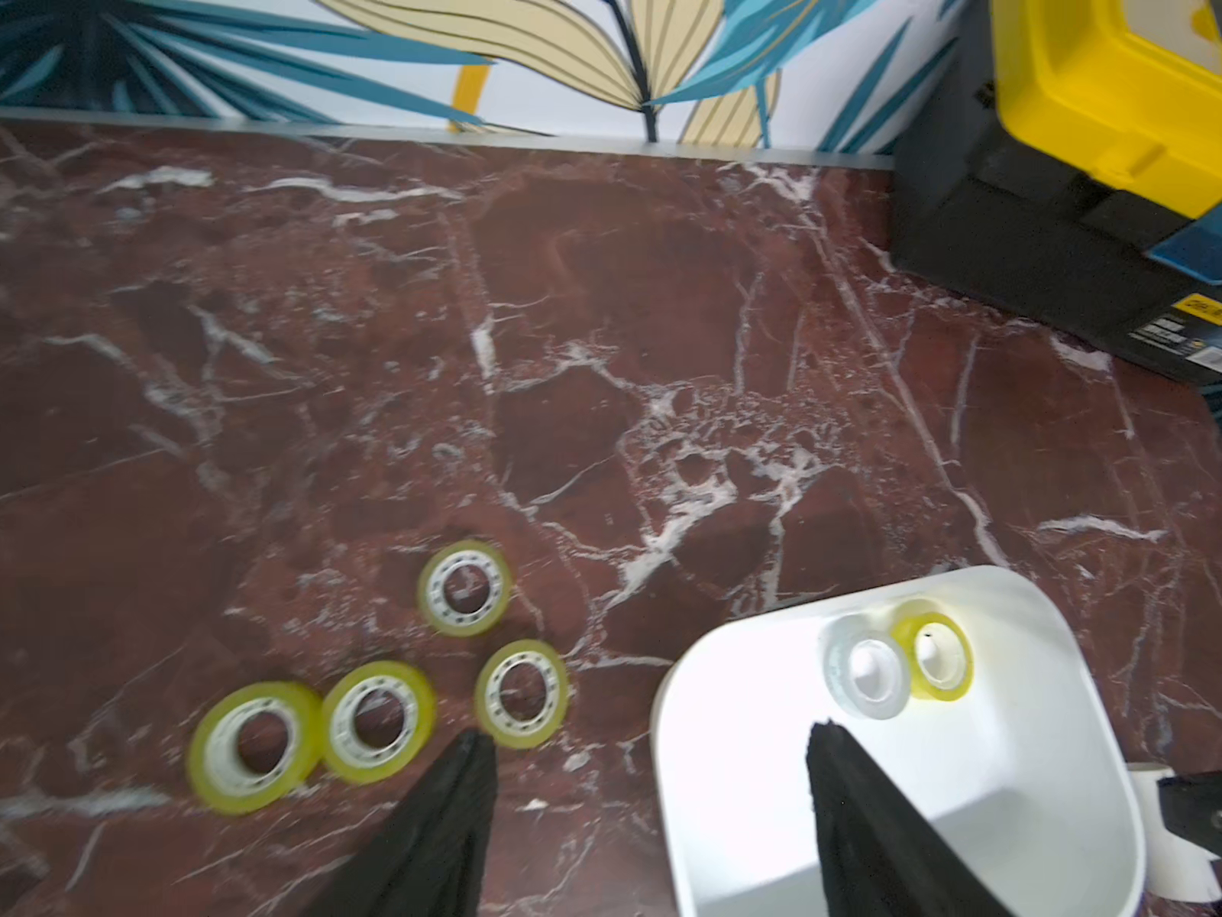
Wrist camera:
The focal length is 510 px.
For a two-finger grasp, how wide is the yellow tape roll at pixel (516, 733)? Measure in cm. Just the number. 4.6
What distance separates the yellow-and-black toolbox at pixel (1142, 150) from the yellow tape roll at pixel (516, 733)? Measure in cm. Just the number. 47.0
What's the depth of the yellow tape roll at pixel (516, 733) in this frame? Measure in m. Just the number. 0.253
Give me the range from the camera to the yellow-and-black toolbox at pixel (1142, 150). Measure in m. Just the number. 0.305
